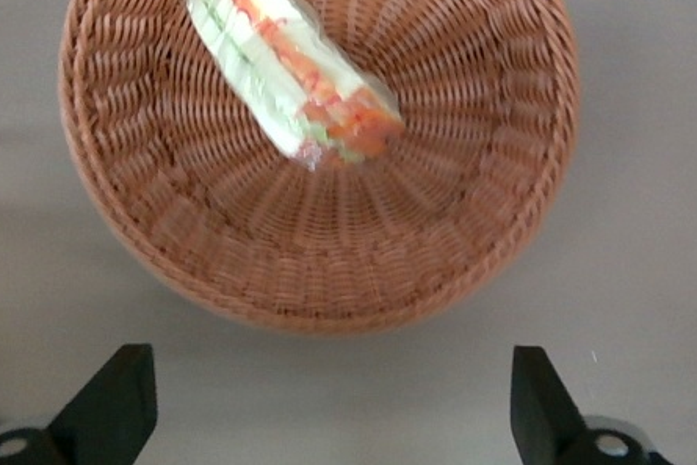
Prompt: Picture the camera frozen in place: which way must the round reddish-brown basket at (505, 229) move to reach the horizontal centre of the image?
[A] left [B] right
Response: [A]

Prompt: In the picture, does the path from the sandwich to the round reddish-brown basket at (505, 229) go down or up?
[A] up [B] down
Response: [B]

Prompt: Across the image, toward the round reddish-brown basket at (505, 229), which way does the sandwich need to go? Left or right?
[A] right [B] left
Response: [A]

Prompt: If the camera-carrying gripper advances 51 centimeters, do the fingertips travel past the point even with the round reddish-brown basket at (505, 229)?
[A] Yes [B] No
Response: [A]

